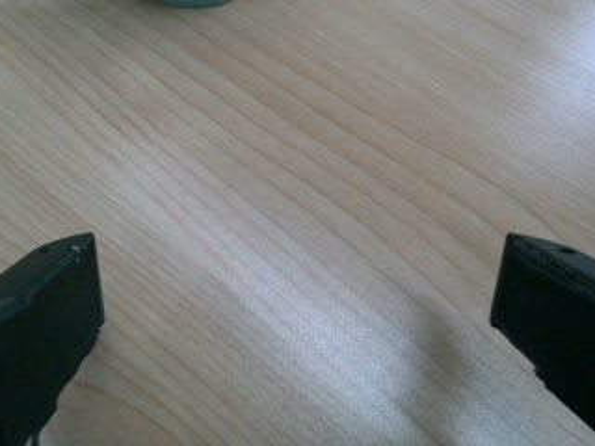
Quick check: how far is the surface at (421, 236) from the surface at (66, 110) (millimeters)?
The direct distance between the surface at (421, 236) and the surface at (66, 110) works out to 133 millimeters.

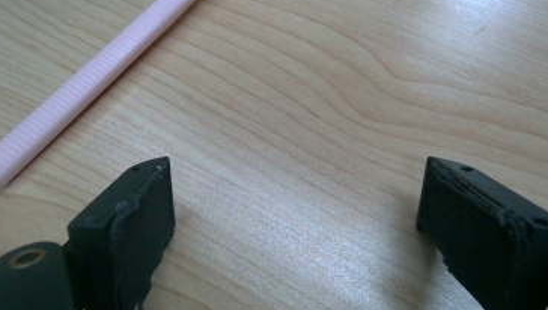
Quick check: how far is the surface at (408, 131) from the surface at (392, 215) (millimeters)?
The direct distance between the surface at (408, 131) and the surface at (392, 215) works out to 35 millimeters.

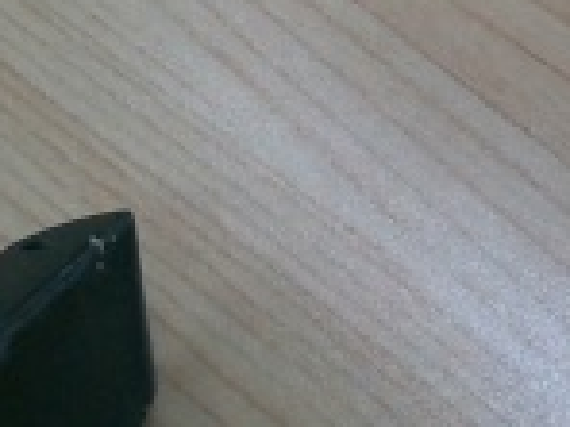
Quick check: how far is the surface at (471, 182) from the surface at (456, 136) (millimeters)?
The direct distance between the surface at (471, 182) and the surface at (456, 136) works out to 7 millimeters.

